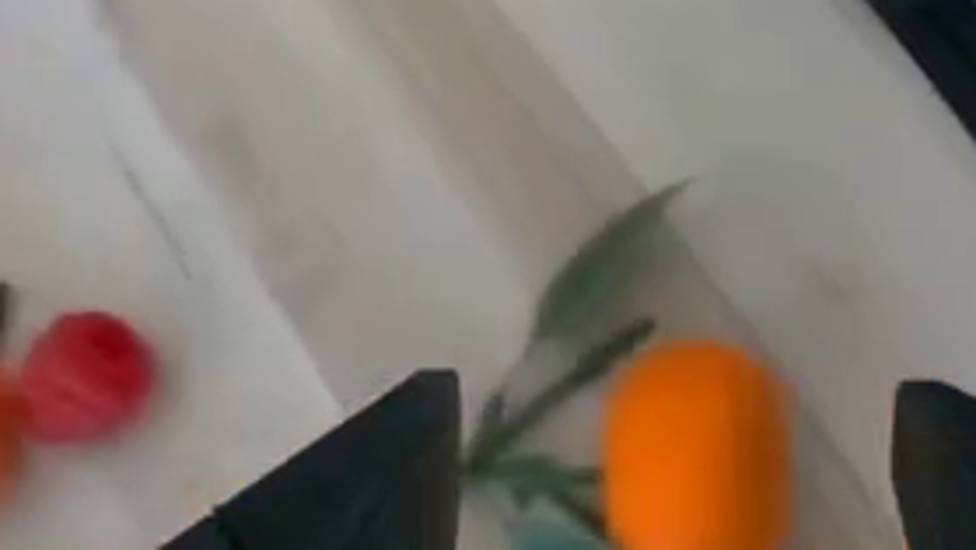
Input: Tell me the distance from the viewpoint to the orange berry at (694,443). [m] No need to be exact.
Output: 0.19m
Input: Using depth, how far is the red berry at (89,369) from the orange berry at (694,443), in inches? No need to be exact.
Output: 4in
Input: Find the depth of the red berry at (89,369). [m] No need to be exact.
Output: 0.21m
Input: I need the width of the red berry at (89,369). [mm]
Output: 23mm
